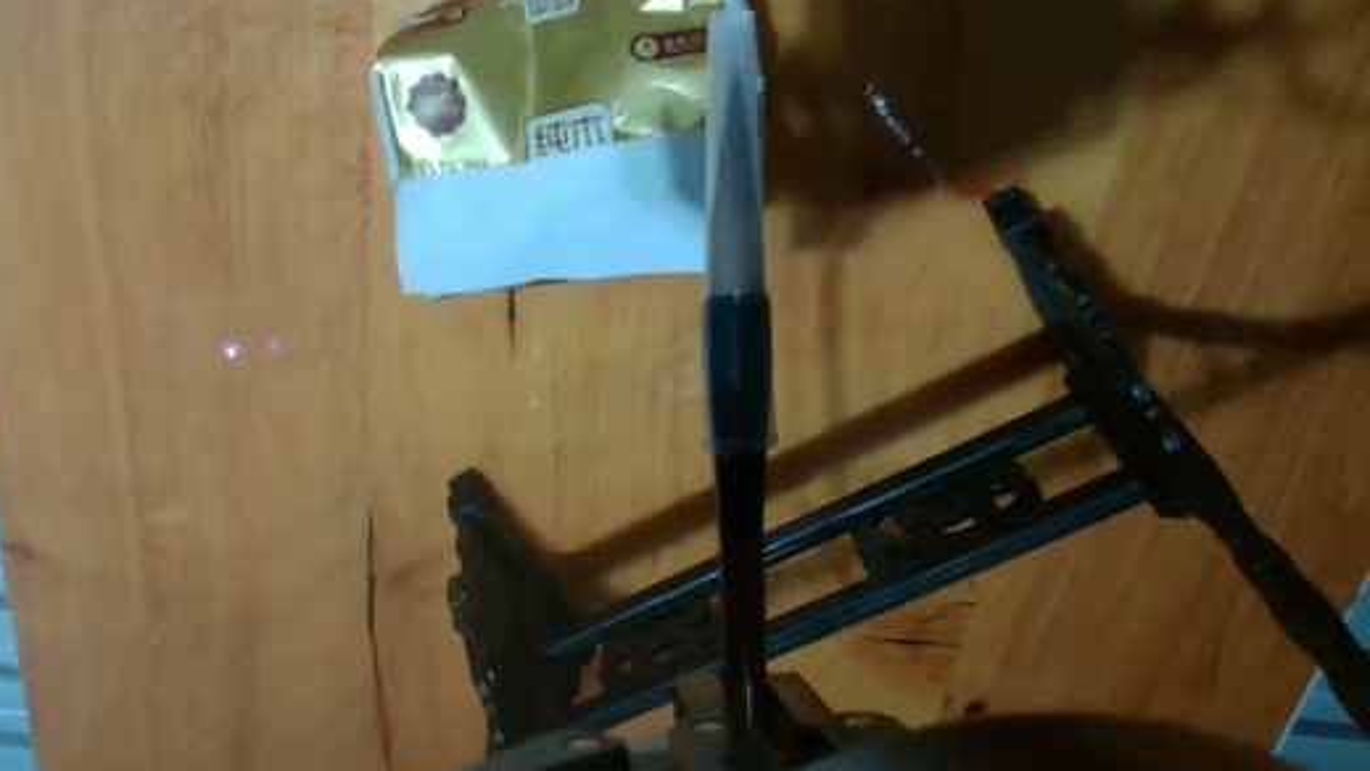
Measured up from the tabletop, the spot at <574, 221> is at 6 centimeters.
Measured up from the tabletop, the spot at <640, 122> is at 6 centimeters.
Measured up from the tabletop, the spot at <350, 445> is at 0 centimeters.
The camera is 44 centimeters above the tabletop.
